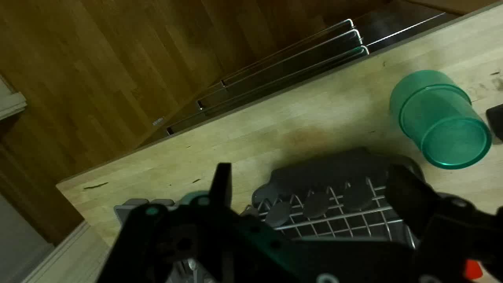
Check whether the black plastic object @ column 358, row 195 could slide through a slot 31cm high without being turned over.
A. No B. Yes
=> B.
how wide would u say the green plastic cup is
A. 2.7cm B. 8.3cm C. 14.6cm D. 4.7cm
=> B.
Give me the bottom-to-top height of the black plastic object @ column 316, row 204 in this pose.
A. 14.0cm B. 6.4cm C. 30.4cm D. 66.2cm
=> A.
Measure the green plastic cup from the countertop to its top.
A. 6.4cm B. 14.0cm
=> B.
